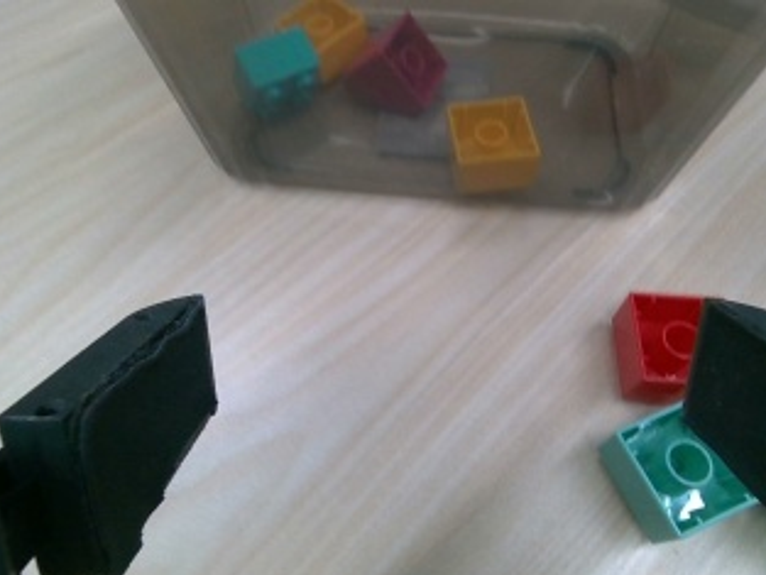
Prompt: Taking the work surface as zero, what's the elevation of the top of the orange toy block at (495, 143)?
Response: 2.2 inches.

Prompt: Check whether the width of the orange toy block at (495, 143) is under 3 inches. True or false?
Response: True.

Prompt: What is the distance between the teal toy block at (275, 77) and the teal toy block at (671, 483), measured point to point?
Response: 6.9 inches.

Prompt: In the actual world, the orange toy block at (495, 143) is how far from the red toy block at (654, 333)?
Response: 3.4 inches.

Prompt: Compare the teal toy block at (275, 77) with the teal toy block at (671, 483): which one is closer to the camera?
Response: The teal toy block at (671, 483).

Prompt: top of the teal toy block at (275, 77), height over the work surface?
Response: 3.1 inches.

